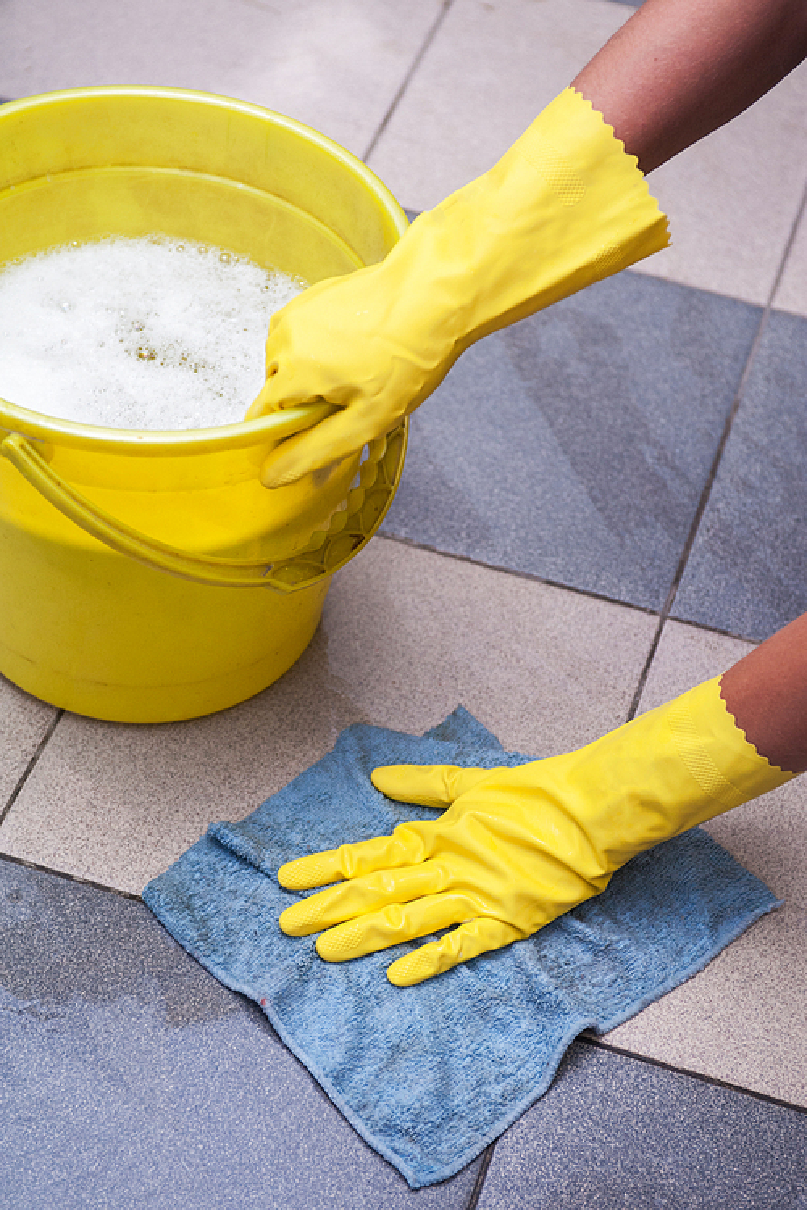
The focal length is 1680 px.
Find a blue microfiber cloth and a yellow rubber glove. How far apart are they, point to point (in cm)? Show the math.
Blue microfiber cloth: pixel (459, 1013), depth ≈ 95.3 cm
Yellow rubber glove: pixel (520, 839), depth ≈ 96.9 cm
Offset in the image plane ≈ 10.3 cm
Depth offset = 96.9 - 95.3 = 1.6 cm
Distance = √(offset in the image plane² + depth offset²) = √(10.3² + 1.6²) = 10.4 cm
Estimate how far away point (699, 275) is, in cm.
136.7
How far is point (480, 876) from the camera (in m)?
0.971
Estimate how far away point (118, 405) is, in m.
0.954
